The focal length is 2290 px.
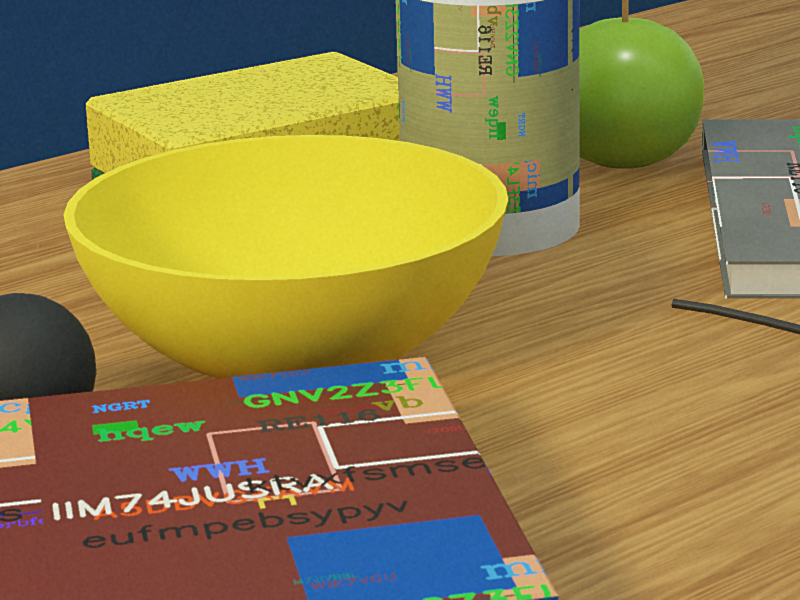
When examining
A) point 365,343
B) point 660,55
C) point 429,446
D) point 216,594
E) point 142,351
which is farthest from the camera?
point 660,55

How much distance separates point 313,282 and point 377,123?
222mm

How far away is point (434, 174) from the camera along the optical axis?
0.73m

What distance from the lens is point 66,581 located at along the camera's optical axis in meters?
0.52

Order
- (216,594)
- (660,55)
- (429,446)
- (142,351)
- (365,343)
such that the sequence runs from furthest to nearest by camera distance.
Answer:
(660,55) → (142,351) → (365,343) → (429,446) → (216,594)

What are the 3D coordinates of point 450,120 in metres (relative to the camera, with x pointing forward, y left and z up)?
(0.767, -0.017, 0.060)

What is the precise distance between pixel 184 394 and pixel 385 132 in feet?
0.83

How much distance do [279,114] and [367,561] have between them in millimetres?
331

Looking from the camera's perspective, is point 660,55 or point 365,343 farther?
point 660,55

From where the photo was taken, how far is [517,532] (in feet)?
1.76

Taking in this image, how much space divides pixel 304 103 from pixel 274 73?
4.4cm

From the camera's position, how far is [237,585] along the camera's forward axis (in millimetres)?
515

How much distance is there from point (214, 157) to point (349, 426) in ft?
0.58

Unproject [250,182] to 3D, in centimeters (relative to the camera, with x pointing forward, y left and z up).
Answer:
(74.9, 4.9, 3.8)

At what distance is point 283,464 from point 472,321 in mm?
165

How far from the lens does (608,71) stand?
0.83 meters

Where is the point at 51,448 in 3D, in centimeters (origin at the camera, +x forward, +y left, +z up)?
(58.6, 8.9, -3.8)

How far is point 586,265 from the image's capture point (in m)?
0.77

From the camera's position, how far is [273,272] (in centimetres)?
74.3

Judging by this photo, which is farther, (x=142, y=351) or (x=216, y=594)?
(x=142, y=351)

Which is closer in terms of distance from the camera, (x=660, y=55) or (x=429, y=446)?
(x=429, y=446)

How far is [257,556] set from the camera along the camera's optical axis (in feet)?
1.73

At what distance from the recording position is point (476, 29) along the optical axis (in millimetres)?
753
